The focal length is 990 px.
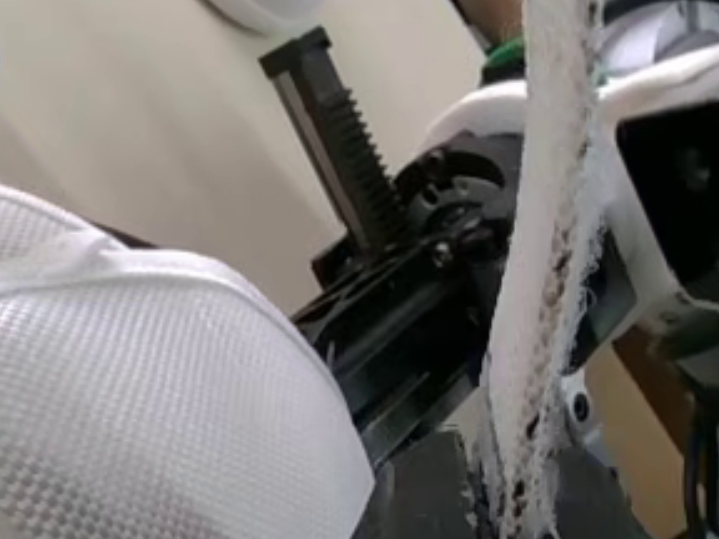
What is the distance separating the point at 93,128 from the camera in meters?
0.25

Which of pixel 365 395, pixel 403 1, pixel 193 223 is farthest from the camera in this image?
pixel 403 1

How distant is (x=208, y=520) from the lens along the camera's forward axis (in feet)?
0.35

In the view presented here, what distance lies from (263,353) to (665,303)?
112mm

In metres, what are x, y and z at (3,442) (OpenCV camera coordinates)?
(-0.034, 0.017, 0.093)

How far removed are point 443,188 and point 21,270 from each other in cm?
11.7

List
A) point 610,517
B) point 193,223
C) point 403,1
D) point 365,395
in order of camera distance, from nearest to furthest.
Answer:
point 610,517 < point 365,395 < point 193,223 < point 403,1

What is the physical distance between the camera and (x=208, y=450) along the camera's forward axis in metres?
0.12

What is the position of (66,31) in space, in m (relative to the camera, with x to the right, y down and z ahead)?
(-0.075, -0.060, 0.261)

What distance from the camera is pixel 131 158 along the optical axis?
253 mm

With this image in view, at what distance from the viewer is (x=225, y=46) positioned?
0.33 metres

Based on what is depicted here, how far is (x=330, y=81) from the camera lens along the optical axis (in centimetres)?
21.1

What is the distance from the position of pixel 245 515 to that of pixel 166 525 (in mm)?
14

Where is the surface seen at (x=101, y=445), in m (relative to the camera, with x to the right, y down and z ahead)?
(-0.027, 0.018, 0.102)

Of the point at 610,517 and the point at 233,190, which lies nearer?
the point at 610,517

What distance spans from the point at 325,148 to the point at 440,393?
0.06m

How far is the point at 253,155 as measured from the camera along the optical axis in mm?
309

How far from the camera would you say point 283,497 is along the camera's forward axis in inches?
4.77

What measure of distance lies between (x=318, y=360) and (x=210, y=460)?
0.158 feet

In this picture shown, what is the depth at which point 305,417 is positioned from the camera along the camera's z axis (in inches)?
5.45

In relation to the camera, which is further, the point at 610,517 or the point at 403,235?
the point at 403,235

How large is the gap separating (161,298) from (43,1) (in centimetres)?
15.7

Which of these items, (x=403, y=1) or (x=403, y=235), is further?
(x=403, y=1)
